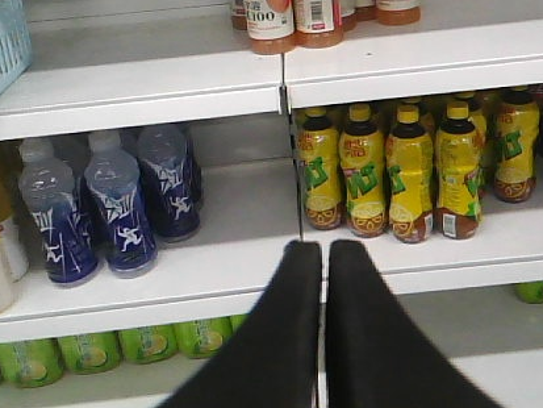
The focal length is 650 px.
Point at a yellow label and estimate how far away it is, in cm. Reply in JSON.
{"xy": [459, 152], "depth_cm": 89.1}
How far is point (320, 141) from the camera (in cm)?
93.6
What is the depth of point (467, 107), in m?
0.885
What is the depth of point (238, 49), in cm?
90.2
